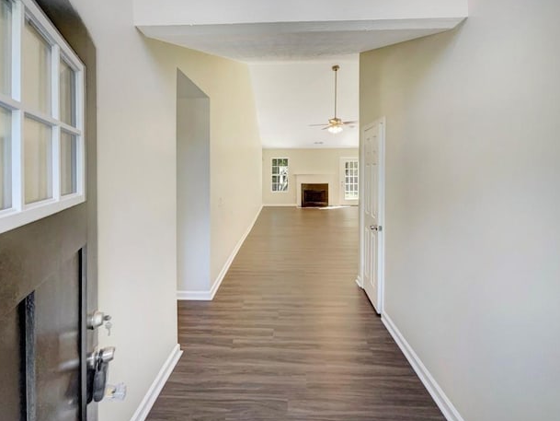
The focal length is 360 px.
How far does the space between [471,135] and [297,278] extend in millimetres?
3364

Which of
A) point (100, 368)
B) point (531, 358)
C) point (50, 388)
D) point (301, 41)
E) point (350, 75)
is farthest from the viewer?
point (350, 75)

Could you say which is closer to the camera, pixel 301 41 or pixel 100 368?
pixel 100 368

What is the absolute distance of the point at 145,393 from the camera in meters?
2.12

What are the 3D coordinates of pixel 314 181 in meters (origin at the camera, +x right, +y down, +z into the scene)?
(1.39, -1.20, 14.70)

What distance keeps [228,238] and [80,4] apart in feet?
13.7

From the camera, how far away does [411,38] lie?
2.23 meters

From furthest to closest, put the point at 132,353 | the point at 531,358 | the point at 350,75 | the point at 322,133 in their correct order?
1. the point at 322,133
2. the point at 350,75
3. the point at 132,353
4. the point at 531,358

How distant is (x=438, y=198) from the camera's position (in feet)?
7.33

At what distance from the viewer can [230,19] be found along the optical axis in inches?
76.5

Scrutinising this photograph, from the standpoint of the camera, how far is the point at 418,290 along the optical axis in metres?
2.58

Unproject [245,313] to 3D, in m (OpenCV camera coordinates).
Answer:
(-0.34, 1.04, 3.63)

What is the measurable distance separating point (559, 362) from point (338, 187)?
1370 centimetres

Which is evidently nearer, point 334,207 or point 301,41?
point 301,41

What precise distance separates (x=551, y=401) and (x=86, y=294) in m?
1.65

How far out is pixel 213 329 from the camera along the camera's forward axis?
325 cm

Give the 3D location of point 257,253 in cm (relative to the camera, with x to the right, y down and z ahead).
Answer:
(-39, 75, 628)

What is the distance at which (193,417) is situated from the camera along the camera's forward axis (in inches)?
81.8

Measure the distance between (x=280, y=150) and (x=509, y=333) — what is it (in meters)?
13.5

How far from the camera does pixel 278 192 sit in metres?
14.9

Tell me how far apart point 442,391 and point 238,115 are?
5.26m

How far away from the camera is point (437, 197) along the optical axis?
88.5 inches

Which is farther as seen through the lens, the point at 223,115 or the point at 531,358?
the point at 223,115
